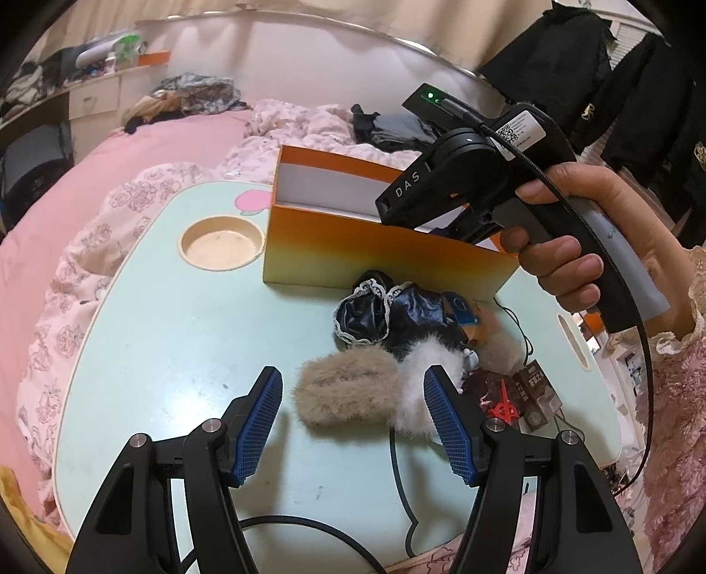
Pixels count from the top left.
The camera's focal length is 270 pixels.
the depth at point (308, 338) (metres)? 0.177 metres.
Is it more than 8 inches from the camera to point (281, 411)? No.
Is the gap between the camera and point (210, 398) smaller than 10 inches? Yes.
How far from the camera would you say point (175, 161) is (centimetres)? 58.2 centimetres.
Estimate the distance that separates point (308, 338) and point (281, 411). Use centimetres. 5.4 centimetres.
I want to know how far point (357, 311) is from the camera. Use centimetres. 17.6 centimetres.
